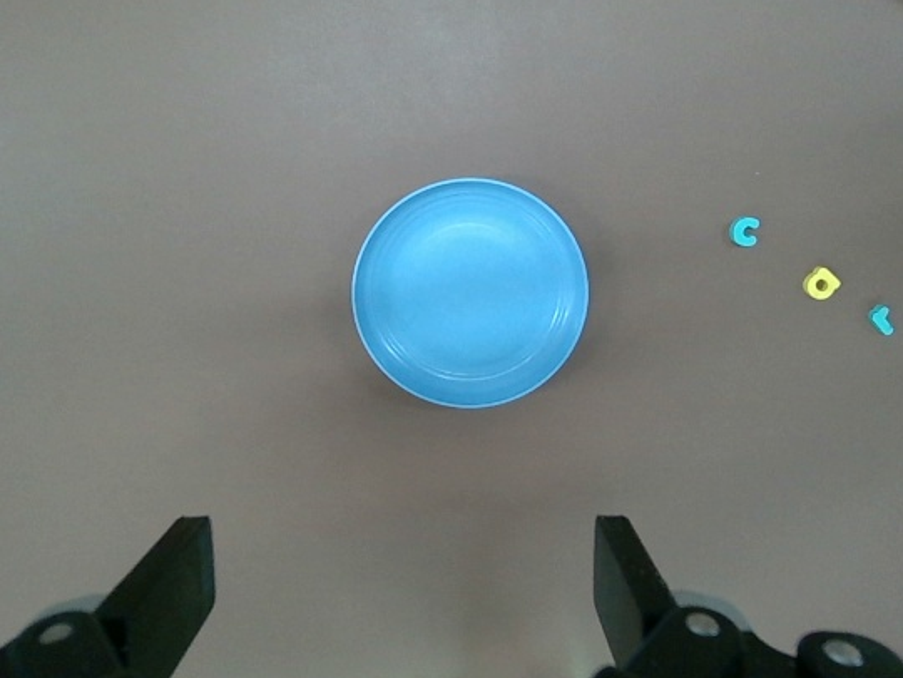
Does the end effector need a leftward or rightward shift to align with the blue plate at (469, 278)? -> right
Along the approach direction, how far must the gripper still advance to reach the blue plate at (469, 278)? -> 39.5 centimetres
